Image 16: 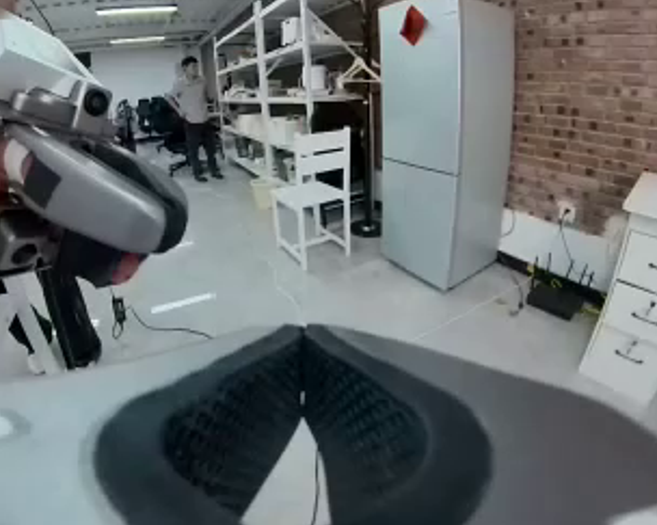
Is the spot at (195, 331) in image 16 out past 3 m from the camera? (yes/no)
No.
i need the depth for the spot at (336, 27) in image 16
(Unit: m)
2.63
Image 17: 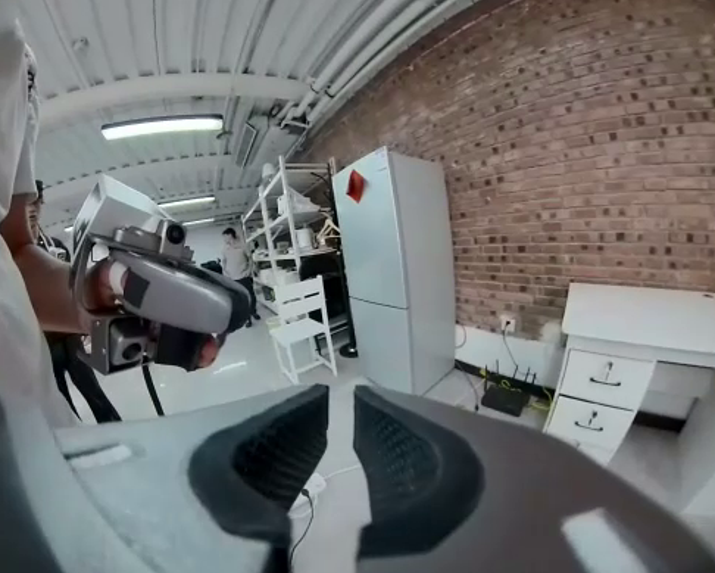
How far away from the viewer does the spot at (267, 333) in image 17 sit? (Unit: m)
2.92
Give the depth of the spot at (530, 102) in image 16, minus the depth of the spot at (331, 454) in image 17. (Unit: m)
0.43
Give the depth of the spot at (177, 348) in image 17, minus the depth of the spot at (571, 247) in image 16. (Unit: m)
-1.48
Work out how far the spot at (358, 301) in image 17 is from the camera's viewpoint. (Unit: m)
1.54
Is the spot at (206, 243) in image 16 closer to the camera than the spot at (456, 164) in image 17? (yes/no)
No.
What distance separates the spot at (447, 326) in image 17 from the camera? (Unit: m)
1.51
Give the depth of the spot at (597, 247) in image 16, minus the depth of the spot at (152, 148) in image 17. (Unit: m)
-0.79
